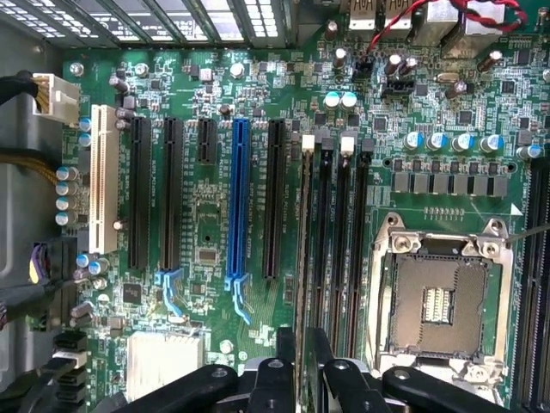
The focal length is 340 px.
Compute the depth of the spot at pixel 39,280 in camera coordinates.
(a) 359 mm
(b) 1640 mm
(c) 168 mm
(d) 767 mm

c

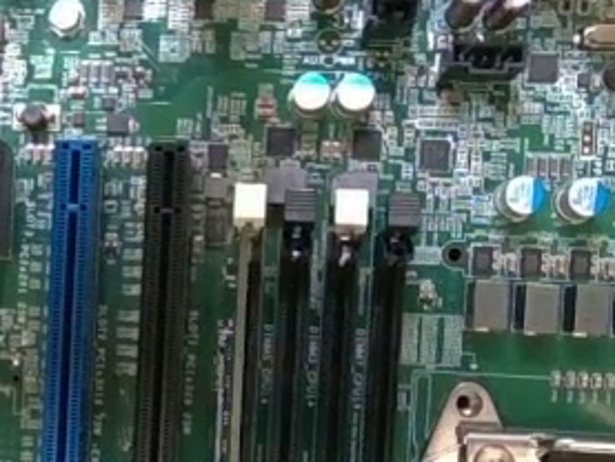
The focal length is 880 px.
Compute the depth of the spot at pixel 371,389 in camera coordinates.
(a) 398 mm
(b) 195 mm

b

